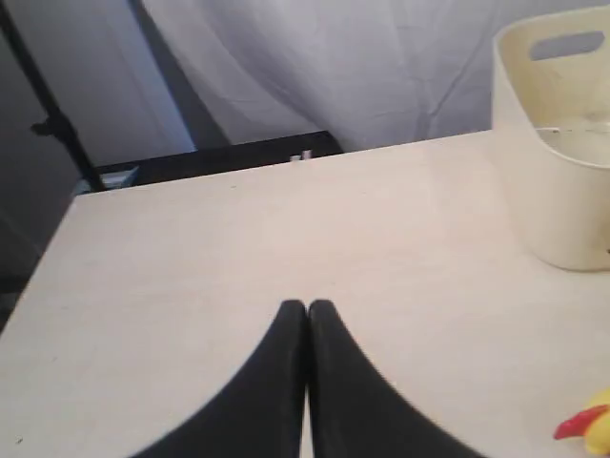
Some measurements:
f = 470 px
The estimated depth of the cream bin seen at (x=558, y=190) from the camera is 380 mm.
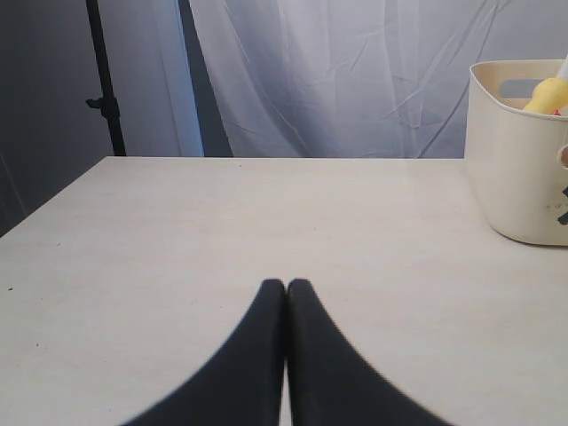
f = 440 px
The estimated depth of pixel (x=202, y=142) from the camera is 1031 mm.
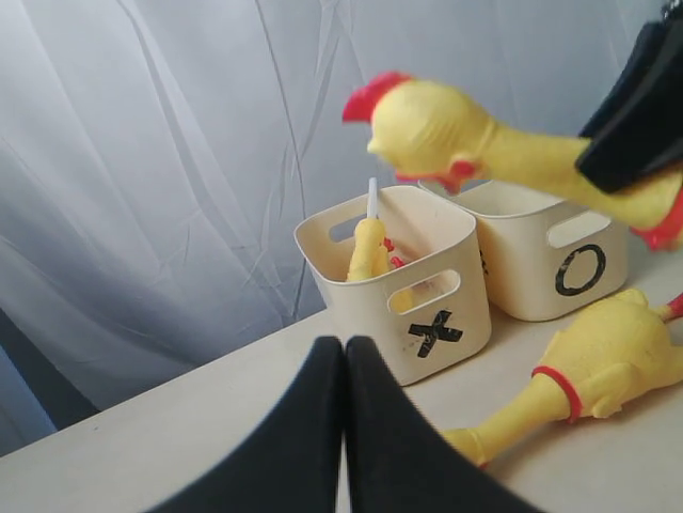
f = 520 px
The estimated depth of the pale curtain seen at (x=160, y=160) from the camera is 792 mm.
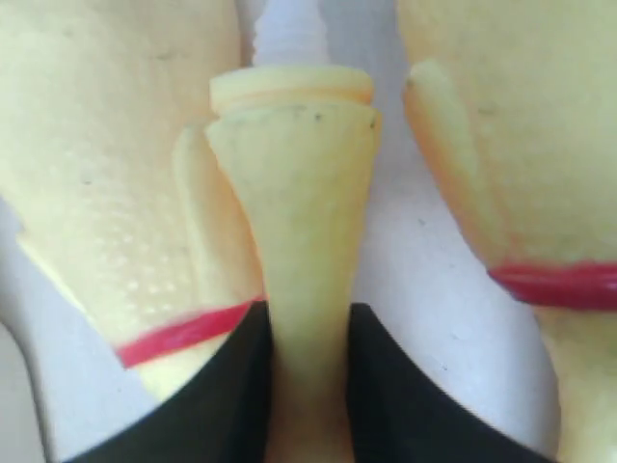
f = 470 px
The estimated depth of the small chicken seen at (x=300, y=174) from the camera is 91 mm.
